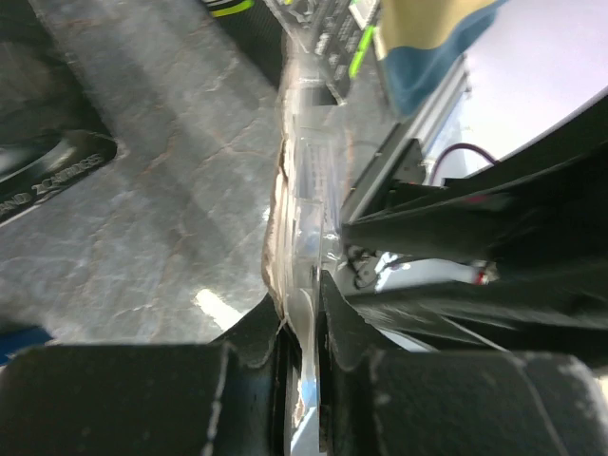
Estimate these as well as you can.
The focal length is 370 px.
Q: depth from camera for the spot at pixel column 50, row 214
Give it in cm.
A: 19.3 cm.
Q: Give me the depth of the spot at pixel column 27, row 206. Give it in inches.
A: 5.6 in.
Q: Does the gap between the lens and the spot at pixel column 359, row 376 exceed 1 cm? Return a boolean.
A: True
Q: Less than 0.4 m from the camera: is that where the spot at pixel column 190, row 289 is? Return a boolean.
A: True
